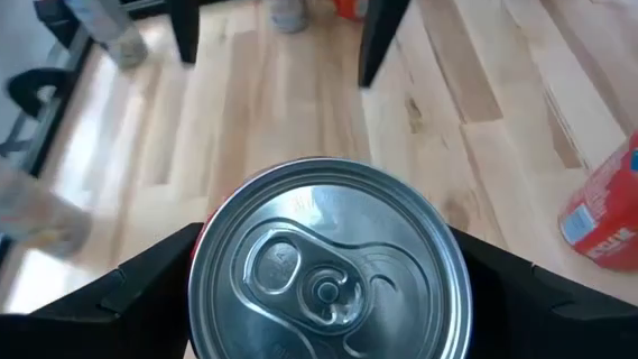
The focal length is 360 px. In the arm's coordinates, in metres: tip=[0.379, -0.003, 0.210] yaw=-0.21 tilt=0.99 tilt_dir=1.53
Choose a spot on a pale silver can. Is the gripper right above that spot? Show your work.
Pale silver can: at (287, 0)
Going straight down, the gripper lands at: (315, 240)
Offset right in the image ≈ -0.038 m
Offset up in the image ≈ 0.397 m
Image right, in the arm's axes = (cos(yaw), sin(yaw)) = (cos(-0.21), sin(-0.21)) = (0.978, -0.208)
Image up, in the arm's axes = (-sin(yaw), cos(yaw)) = (0.208, 0.978)
Move = offset right × image right + offset up × image up = -0.038 × (0.978, -0.208) + 0.397 × (0.208, 0.978) = (0.045, 0.396) m
Goal = tip + move = (0.379, -0.003) + (0.045, 0.396) = (0.424, 0.393) m
Distance to move = √(0.045² + 0.396²) = 0.399 m
Lined up (within 0.02 m)? 0.399 ≥ 0.02, so no
